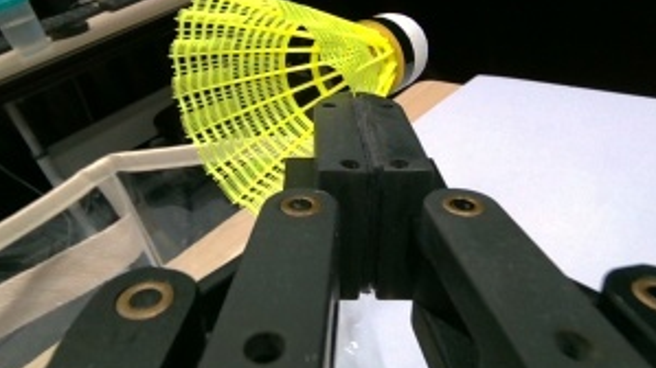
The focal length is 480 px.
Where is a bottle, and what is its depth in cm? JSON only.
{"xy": [16, 20], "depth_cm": 108.6}
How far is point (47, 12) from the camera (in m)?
1.48
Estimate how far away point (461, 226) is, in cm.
7.0
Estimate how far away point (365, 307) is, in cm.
37.1
